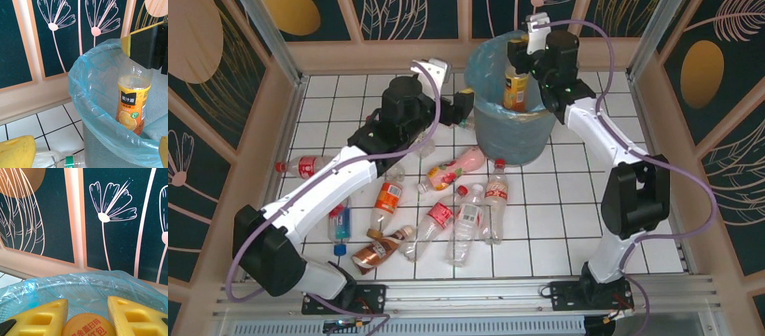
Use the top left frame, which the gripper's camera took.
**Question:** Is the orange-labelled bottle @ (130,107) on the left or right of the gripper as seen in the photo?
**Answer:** right

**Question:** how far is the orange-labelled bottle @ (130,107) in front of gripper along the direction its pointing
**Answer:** 0.167 m

